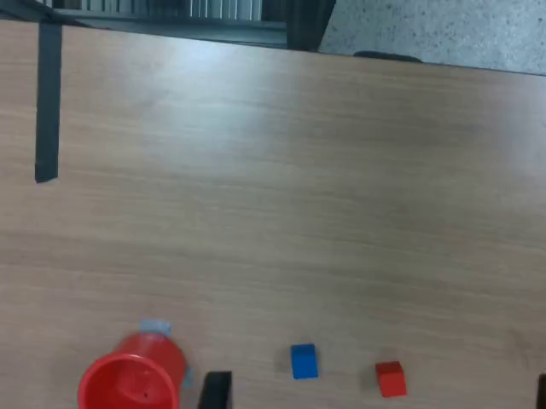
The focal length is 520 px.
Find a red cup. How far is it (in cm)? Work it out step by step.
Pixel: (139, 377)
Edges: (87, 370), (185, 370)
Span in pixels = 185 − 87 = 98 px
True span ≈ 9.6 cm
Depth = focal length × true span ÷ span in pixels = 520 × 9.6 ÷ 98 = 50.9 cm
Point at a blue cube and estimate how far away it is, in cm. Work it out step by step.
Pixel: (304, 355)
Edges: (302, 345), (306, 378)
Span in pixels = √((306 − 302)² + (378 − 345)²) = 33 px
True span ≈ 3.3 cm
Depth = focal length × true span ÷ span in pixels = 520 × 3.3 ÷ 33 = 52.0 cm
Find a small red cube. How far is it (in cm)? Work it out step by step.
Pixel: (391, 379)
Edges: (378, 381), (404, 377)
Span in pixels = √((404 − 378)² + (381 − 377)²) = 26 px
True span ≈ 2.5 cm
Depth = focal length × true span ÷ span in pixels = 520 × 2.5 ÷ 26 = 50.0 cm
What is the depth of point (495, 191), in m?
0.521
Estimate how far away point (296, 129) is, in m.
0.518
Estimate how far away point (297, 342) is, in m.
0.553
